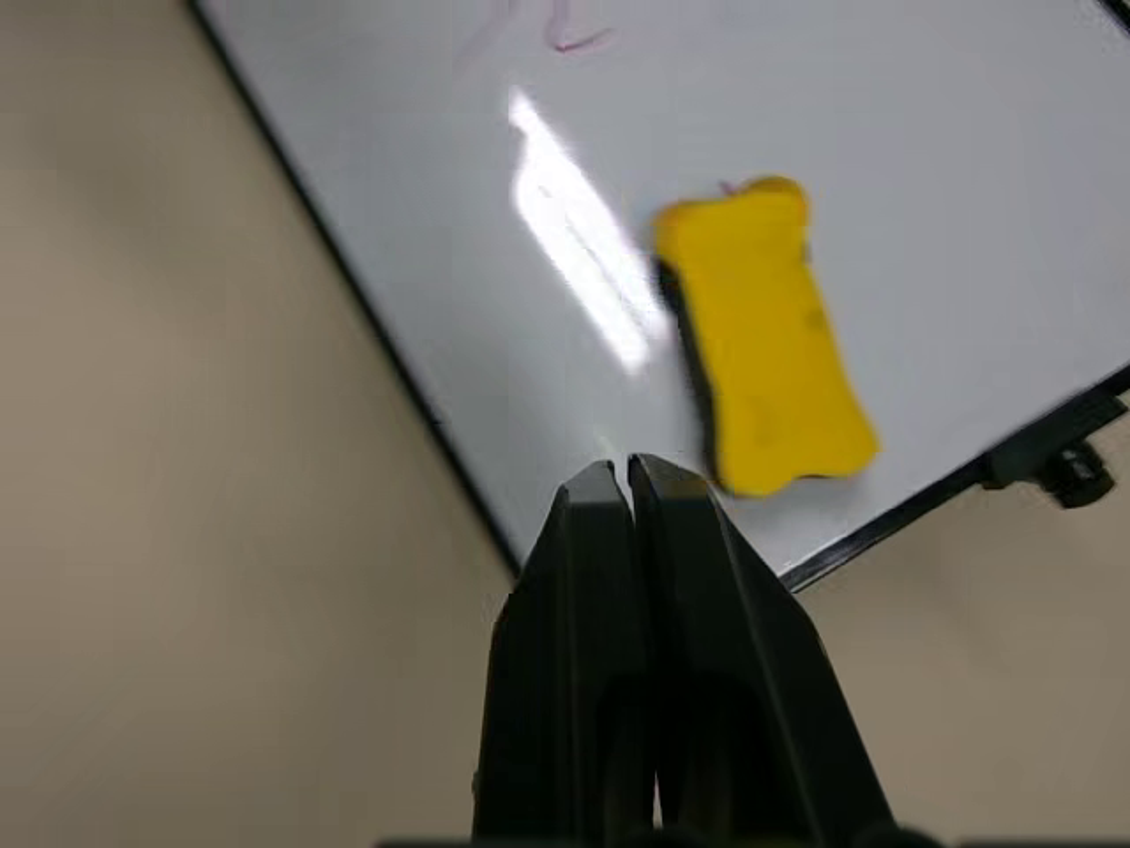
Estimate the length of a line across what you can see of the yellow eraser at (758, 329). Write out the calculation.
True size ≈ 6.6 cm
Edge pixels: (720, 201), (802, 475)
Size in the image = √((802 - 720)² + (475 - 201)²) = 286 px
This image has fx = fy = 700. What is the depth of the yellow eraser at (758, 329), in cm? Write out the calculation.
Distance = focal length · true size / size in the image = 700 · 6.6 / 286 = 16.2 cm
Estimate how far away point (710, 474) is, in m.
0.164
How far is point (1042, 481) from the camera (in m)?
0.167
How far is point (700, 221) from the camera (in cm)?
16.2
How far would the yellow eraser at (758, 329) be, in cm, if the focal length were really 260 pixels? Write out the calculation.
Distance = focal length · true size / size in the image = 260 · 6.6 / 286 = 6.0 cm
